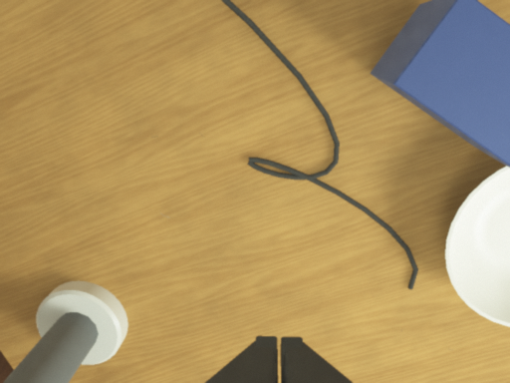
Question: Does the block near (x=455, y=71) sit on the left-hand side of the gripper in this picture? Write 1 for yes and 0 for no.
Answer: 0

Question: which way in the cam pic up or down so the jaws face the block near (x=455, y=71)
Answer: Up.

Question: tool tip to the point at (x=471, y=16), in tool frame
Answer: Right: 10.7 cm, up: 10.5 cm, forward: 14.7 cm.

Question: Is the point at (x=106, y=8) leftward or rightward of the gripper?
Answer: Left.

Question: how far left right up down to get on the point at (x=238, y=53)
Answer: Left: 3.0 cm, up: 8.4 cm.

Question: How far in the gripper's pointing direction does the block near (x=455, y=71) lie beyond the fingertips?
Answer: 14.7 cm.

